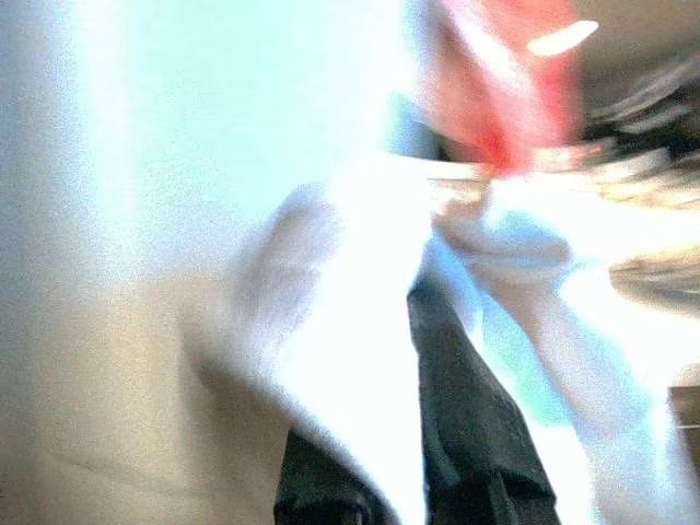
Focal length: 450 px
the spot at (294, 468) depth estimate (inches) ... 2
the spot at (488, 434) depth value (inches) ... 2
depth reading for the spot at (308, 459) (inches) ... 2
